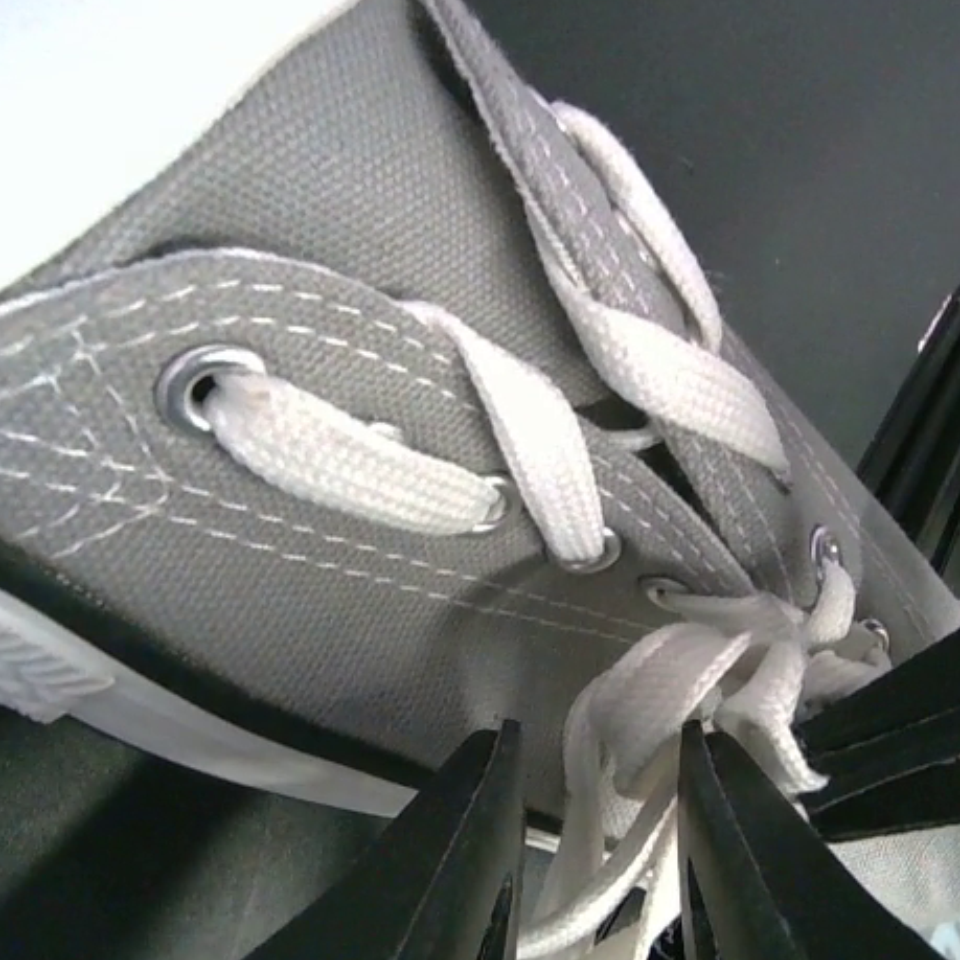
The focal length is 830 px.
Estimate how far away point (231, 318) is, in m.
0.07
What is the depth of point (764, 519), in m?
0.10
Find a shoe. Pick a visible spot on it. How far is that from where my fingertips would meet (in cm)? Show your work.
Where the fingertips would meet: pixel (601, 775), depth ≈ 9.6 cm
Shoe: pixel (327, 469), depth ≈ 7.4 cm
Ahead = object depth − fingertip depth = 7.4 − 9.6 = -2.2 cm
Right of the fingertips ≈ -2.5 cm
Down from the fingertips ≈ -3.5 cm
Total distance = √(ahead² + right² + down²) = √((-2.2)² + (-2.5)² + (-3.5)²) = 4.8 cm
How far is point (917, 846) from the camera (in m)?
0.16
